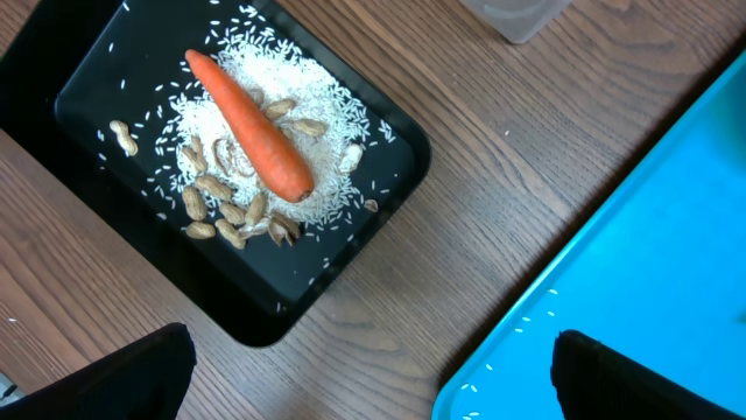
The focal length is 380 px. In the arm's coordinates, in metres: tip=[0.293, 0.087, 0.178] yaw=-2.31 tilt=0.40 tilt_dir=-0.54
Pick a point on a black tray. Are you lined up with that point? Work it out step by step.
Black tray: at (63, 98)
Going straight down, the gripper lands at: (394, 242)
Error right in the picture ≈ -0.256 m
Error up in the picture ≈ 0.107 m
Picture right, in the arm's axes = (cos(yaw), sin(yaw)) = (cos(-2.31), sin(-2.31)) = (-0.674, -0.739)
Picture up, in the arm's axes = (-sin(yaw), cos(yaw)) = (0.739, -0.674)
Move = error right × picture right + error up × picture up = -0.256 × (-0.674, -0.739) + 0.107 × (0.739, -0.674) = (0.252, 0.117) m
Goal = tip + move = (0.293, 0.087) + (0.252, 0.117) = (0.545, 0.204) m
Length of the move = √(0.252² + 0.117²) = 0.278 m
Lined up (within 0.02 m)? 0.278 ≥ 0.02, so no
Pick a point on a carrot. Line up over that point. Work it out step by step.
Carrot: at (281, 167)
Going straight down, the gripper lands at: (394, 242)
Error right in the picture ≈ -0.071 m
Error up in the picture ≈ 0.052 m
Picture right, in the arm's axes = (cos(yaw), sin(yaw)) = (cos(-2.31), sin(-2.31)) = (-0.674, -0.739)
Picture up, in the arm's axes = (-sin(yaw), cos(yaw)) = (0.739, -0.674)
Move = error right × picture right + error up × picture up = -0.071 × (-0.674, -0.739) + 0.052 × (0.739, -0.674) = (0.086, 0.017) m
Goal = tip + move = (0.293, 0.087) + (0.086, 0.017) = (0.379, 0.104) m
Length of the move = √(0.086² + 0.017²) = 0.088 m
Lined up to begin with (within 0.02 m)? 0.088 ≥ 0.02, so no
